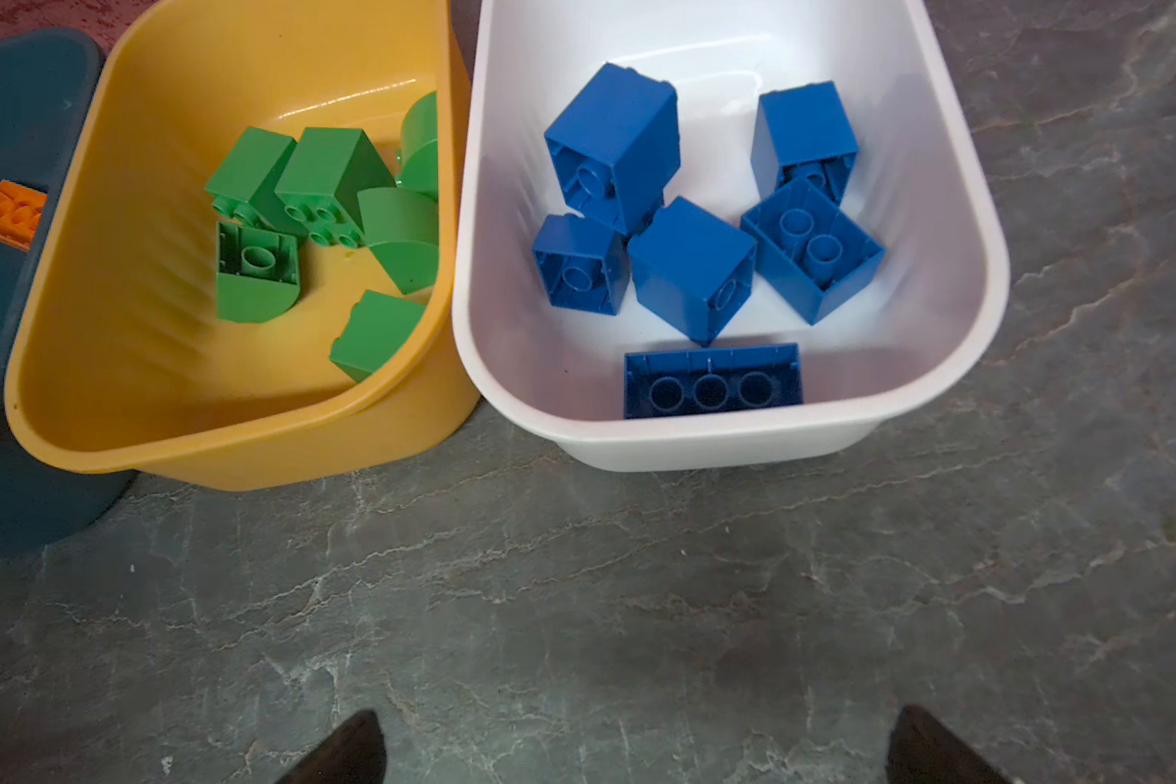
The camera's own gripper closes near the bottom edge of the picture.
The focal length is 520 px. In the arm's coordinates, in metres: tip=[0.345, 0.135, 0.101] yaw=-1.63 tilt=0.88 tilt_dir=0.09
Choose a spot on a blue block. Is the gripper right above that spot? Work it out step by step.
Blue block: at (692, 254)
Where the gripper would land: (671, 714)
Offset right in the image ≈ 0.018 m
Offset up in the image ≈ 0.148 m
Image right, in the arm's axes = (cos(yaw), sin(yaw)) = (cos(-1.63), sin(-1.63)) = (-0.059, -0.998)
Image up, in the arm's axes = (-sin(yaw), cos(yaw)) = (0.998, -0.059)
Move = offset right × image right + offset up × image up = 0.018 × (-0.059, -0.998) + 0.148 × (0.998, -0.059) = (0.147, -0.027) m
Target = tip + move = (0.345, 0.135) + (0.147, -0.027) = (0.492, 0.108) m
Distance to move = √(0.147² + (-0.027)²) = 0.149 m
Lined up (within 0.02 m)? 0.149 ≥ 0.02, so no
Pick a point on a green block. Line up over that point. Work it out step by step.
Green block: at (338, 164)
Where the gripper would land: (671, 714)
Offset right in the image ≈ -0.140 m
Offset up in the image ≈ 0.217 m
Image right, in the arm's axes = (cos(yaw), sin(yaw)) = (cos(-1.63), sin(-1.63)) = (-0.059, -0.998)
Image up, in the arm's axes = (-sin(yaw), cos(yaw)) = (0.998, -0.059)
Move = offset right × image right + offset up × image up = -0.140 × (-0.059, -0.998) + 0.217 × (0.998, -0.059) = (0.225, 0.127) m
Target = tip + move = (0.345, 0.135) + (0.225, 0.127) = (0.570, 0.262) m
Distance to move = √(0.225² + 0.127²) = 0.258 m
Lined up to begin with (within 0.02 m)? 0.258 ≥ 0.02, so no
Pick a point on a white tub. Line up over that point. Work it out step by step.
White tub: at (846, 32)
Where the gripper would land: (671, 714)
Offset right in the image ≈ 0.092 m
Offset up in the image ≈ 0.257 m
Image right, in the arm's axes = (cos(yaw), sin(yaw)) = (cos(-1.63), sin(-1.63)) = (-0.059, -0.998)
Image up, in the arm's axes = (-sin(yaw), cos(yaw)) = (0.998, -0.059)
Move = offset right × image right + offset up × image up = 0.092 × (-0.059, -0.998) + 0.257 × (0.998, -0.059) = (0.251, -0.107) m
Target = tip + move = (0.345, 0.135) + (0.251, -0.107) = (0.596, 0.028) m
Distance to move = √(0.251² + (-0.107)²) = 0.273 m
Lined up to begin with (within 0.02 m)? 0.273 ≥ 0.02, so no
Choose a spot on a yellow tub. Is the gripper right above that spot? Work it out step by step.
Yellow tub: at (142, 385)
Where the gripper would land: (671, 714)
Offset right in the image ≈ -0.214 m
Offset up in the image ≈ 0.120 m
Image right, in the arm's axes = (cos(yaw), sin(yaw)) = (cos(-1.63), sin(-1.63)) = (-0.059, -0.998)
Image up, in the arm's axes = (-sin(yaw), cos(yaw)) = (0.998, -0.059)
Move = offset right × image right + offset up × image up = -0.214 × (-0.059, -0.998) + 0.120 × (0.998, -0.059) = (0.132, 0.206) m
Target = tip + move = (0.345, 0.135) + (0.132, 0.206) = (0.477, 0.341) m
Distance to move = √(0.132² + 0.206²) = 0.245 m
Lined up (within 0.02 m)? 0.245 ≥ 0.02, so no
